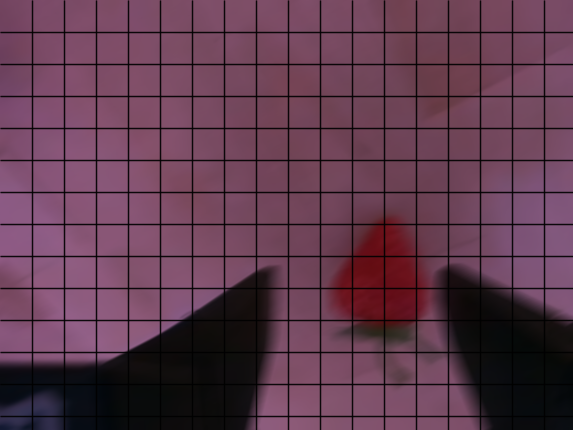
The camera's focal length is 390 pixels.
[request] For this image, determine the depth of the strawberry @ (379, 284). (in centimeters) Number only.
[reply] 13
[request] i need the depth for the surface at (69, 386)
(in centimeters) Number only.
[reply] 4
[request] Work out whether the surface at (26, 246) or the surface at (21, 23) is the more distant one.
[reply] surface at (26, 246)
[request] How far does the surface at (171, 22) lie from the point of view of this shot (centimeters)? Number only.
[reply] 12
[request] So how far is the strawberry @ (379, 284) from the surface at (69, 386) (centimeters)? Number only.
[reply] 10
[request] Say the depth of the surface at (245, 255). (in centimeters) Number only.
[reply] 15
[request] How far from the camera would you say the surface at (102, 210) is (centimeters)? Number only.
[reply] 16
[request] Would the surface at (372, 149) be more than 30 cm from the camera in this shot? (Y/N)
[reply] N
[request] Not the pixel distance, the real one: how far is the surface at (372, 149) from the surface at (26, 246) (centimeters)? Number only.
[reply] 15
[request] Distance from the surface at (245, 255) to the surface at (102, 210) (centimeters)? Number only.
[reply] 6
